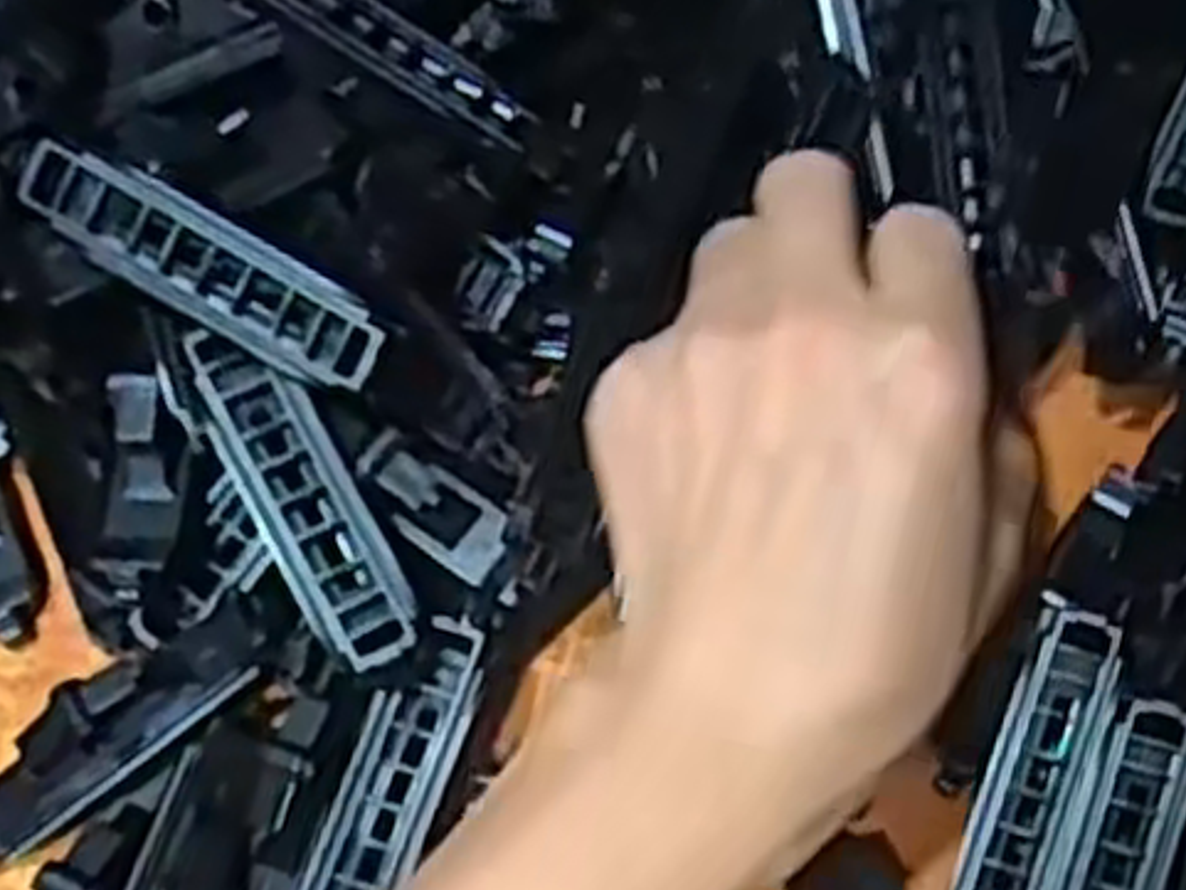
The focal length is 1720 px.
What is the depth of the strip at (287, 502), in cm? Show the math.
Endpoints: (197, 330), (379, 669)
Actual size ≈ 7.5 cm
Size in the image = √((379 − 197)² + (669 − 330)²) = 385 px
Distance = focal length × actual size / size in the image = 1720 × 7.5 / 385 = 33.5 cm
